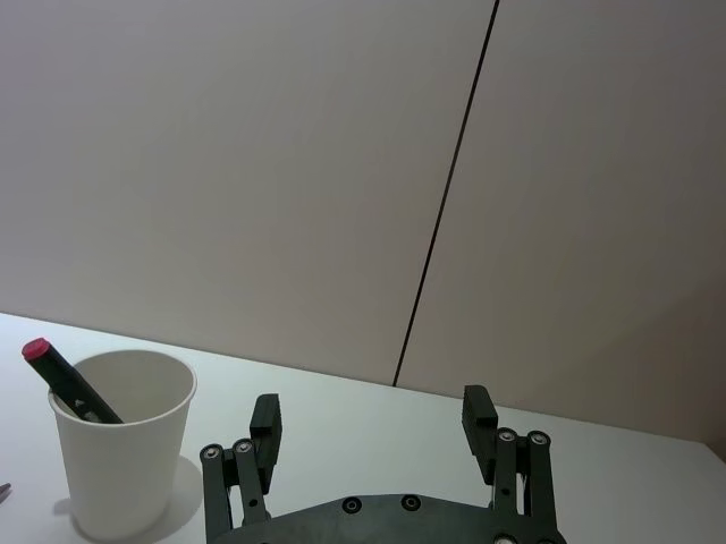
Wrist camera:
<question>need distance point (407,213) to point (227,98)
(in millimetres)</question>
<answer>223</answer>
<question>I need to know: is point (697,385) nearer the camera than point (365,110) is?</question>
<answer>No</answer>
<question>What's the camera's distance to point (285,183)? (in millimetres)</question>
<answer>483</answer>
